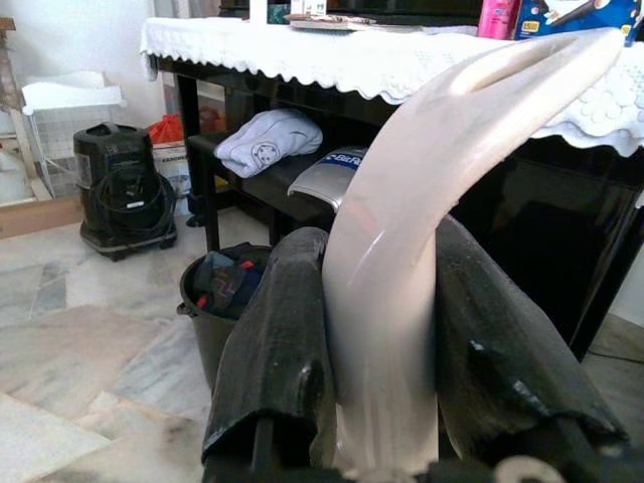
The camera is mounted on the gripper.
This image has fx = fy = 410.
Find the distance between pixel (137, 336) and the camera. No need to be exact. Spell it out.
Forty inches.
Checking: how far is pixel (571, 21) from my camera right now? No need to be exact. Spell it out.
Twenty-two inches.
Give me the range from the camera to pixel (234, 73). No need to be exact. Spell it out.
Thirty-eight inches.
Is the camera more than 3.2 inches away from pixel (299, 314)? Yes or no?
No.
